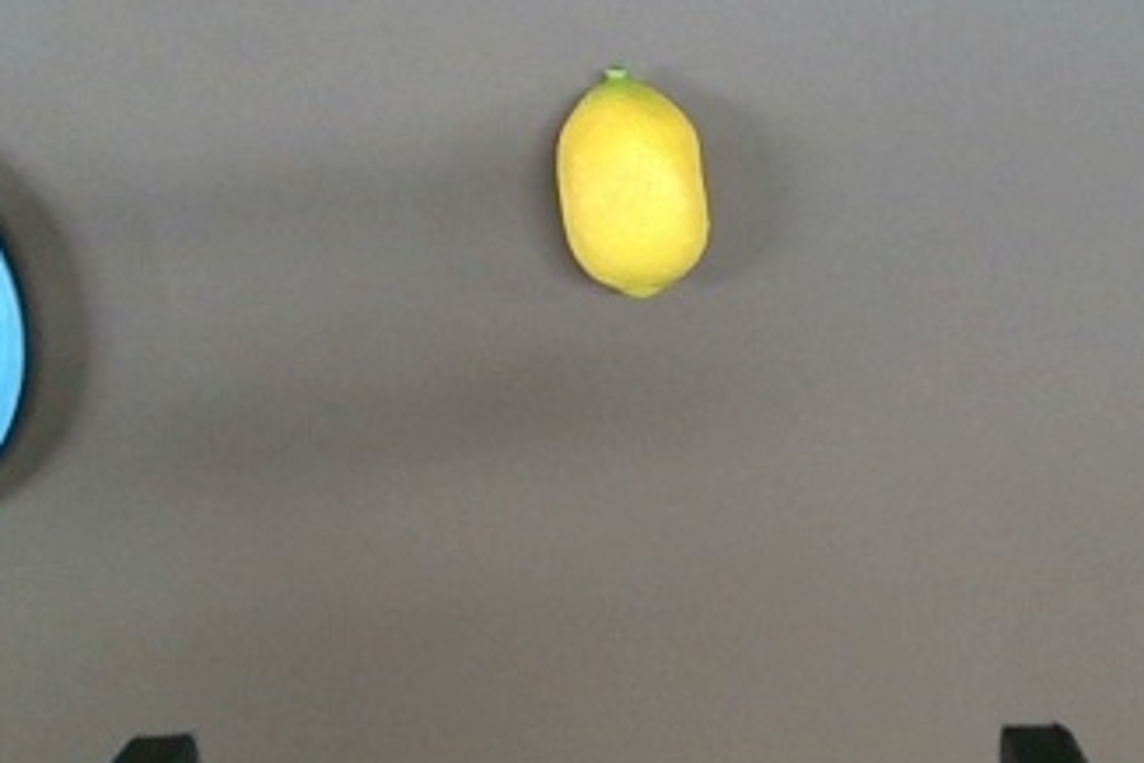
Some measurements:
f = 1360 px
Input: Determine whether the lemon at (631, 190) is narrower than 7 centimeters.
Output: yes
